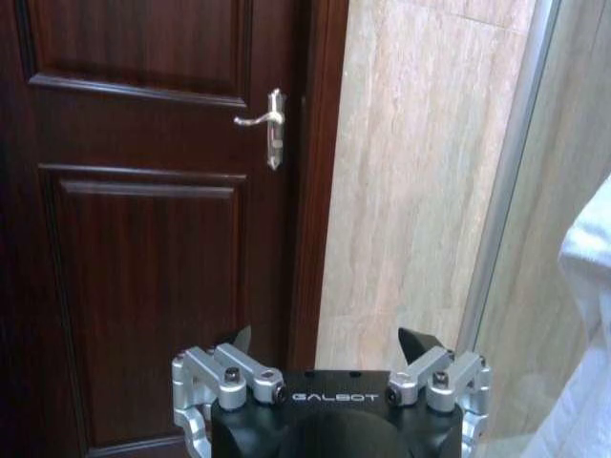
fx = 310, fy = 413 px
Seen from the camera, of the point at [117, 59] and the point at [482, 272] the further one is the point at [482, 272].
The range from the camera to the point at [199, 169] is 74.4 cm.
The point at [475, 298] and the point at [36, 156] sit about 116.2 cm from each other.
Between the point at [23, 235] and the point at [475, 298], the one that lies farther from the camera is the point at [475, 298].
